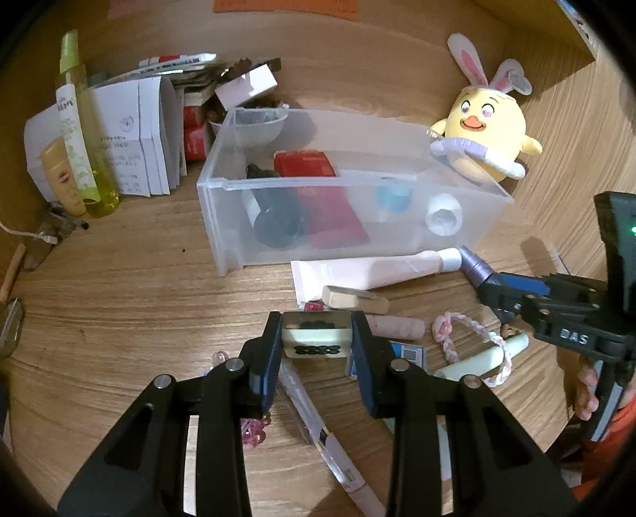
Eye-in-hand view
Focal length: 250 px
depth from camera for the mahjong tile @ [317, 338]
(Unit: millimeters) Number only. 110
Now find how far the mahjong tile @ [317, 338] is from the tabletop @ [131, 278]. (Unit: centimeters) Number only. 16
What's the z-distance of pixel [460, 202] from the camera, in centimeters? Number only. 16
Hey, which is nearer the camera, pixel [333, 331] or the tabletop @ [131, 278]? pixel [333, 331]
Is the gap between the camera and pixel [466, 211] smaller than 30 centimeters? Yes
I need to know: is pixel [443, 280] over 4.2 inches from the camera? Yes
